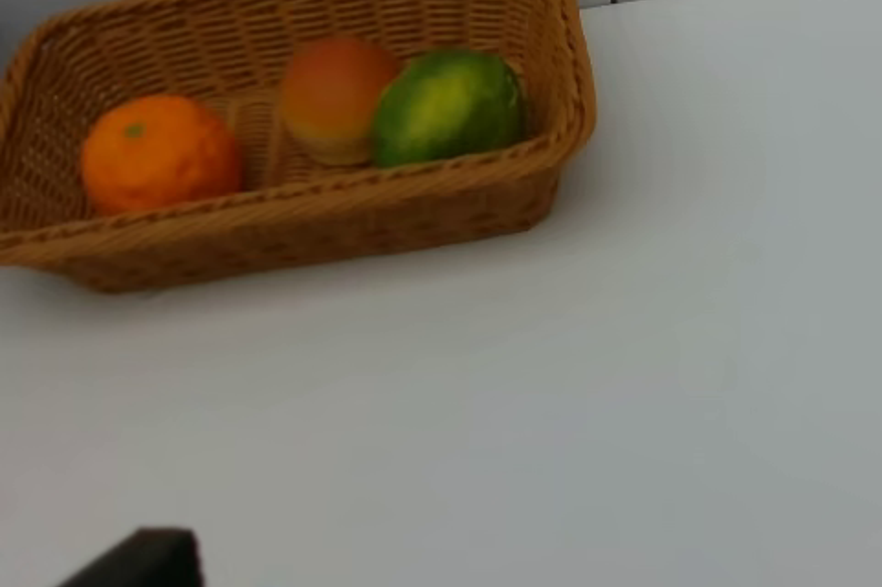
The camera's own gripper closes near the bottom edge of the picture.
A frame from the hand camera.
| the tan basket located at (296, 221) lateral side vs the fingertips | Left. |
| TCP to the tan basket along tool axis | 35.6 centimetres. |
